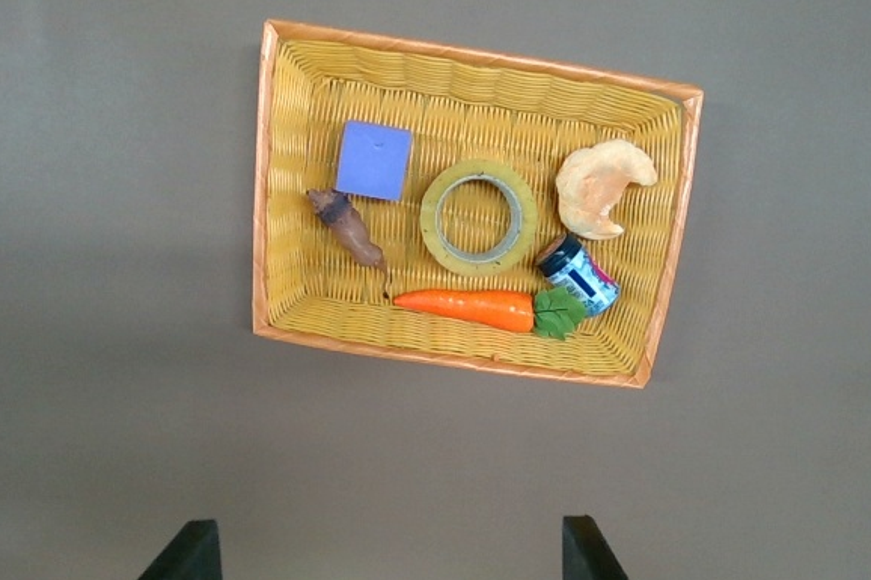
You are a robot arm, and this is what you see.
how much to move the arm left or right and up or down so it lines up with the tape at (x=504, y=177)
Reply in plain English.
You'd go 0.083 metres right and 0.143 metres up.
Along the tool's up/down axis, how far is the purple cube from the gripper's pointing line? Reply in plain English.
0.154 metres up.
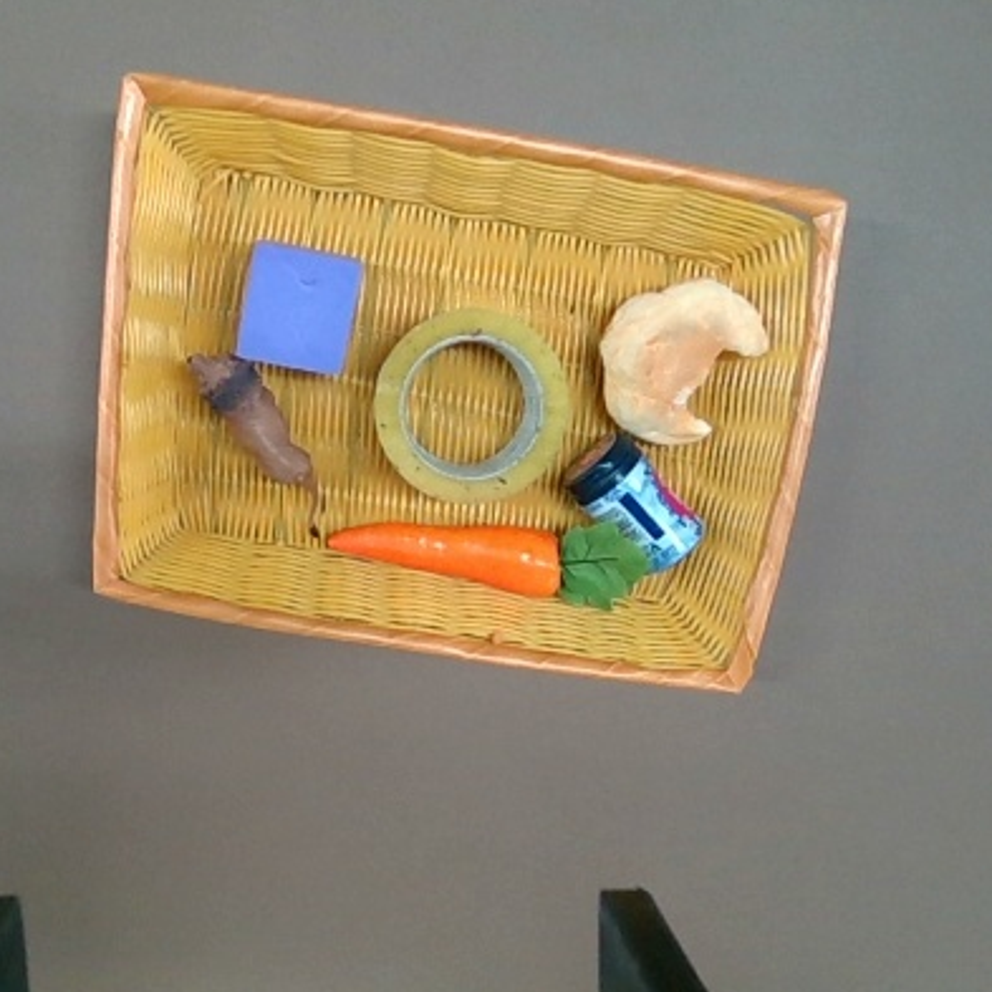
how much to move the arm left or right and up or down so it lines up with the purple cube
Reply in plain English.
You'd go 0.029 metres left and 0.142 metres up.
Along the tool's up/down axis, how far is the tape from the gripper's pointing line? Reply in plain English.
0.065 metres up.
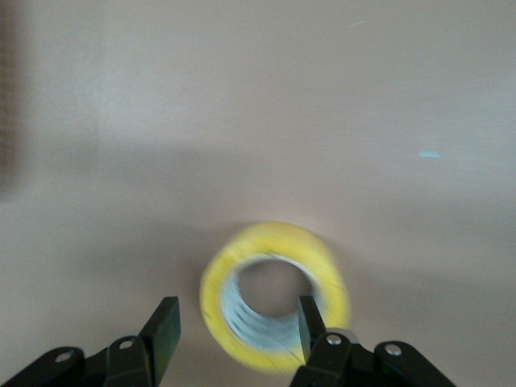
how much to move the arm left or right and up or down so it lines up with the tape
Reply in plain English.
You'd go 0.015 metres right and 0.072 metres down.
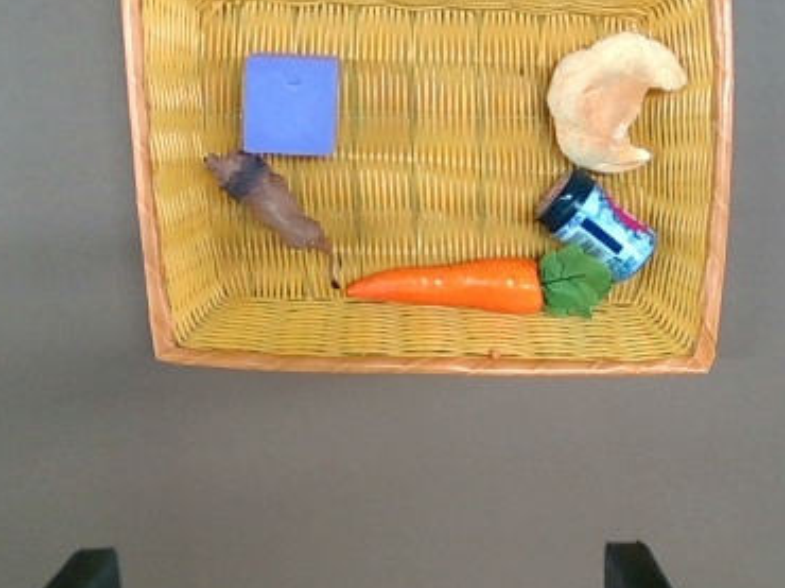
how much to move the arm left or right and up or down so it lines up with the purple cube
Reply in plain English.
You'd go 0.070 metres left and 0.116 metres up.
